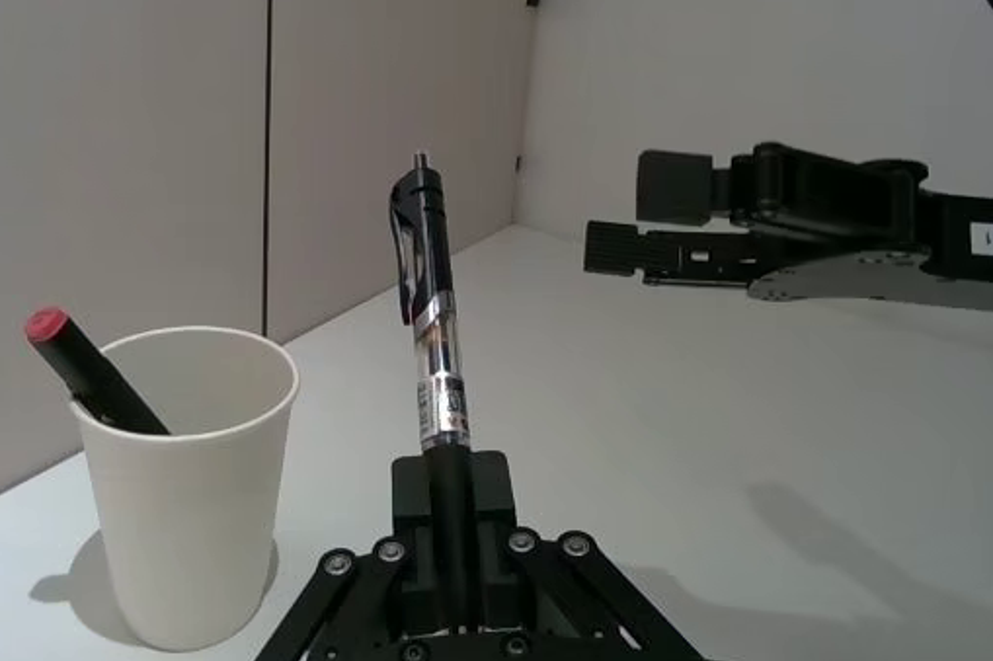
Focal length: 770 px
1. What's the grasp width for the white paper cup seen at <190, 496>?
73mm
